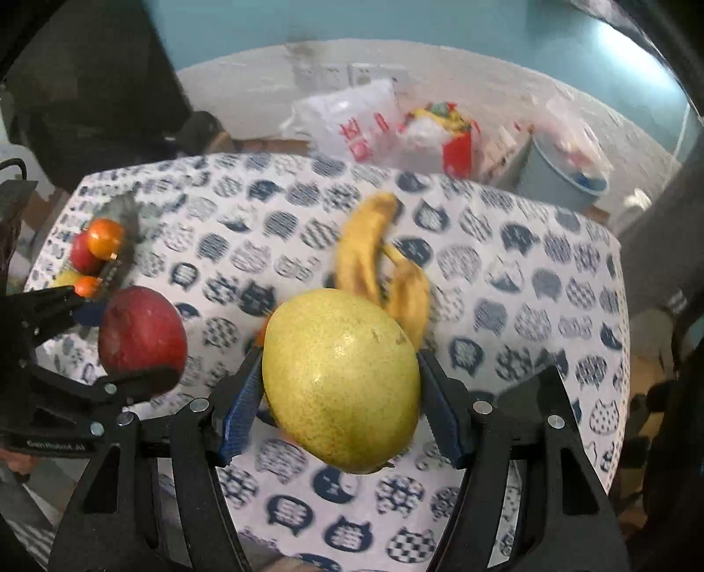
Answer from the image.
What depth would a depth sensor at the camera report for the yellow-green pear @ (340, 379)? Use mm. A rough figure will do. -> Around 86 millimeters.
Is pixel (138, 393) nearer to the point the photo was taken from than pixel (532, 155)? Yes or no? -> Yes.
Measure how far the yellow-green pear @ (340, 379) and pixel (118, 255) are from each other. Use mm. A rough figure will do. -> Around 410 millimeters.
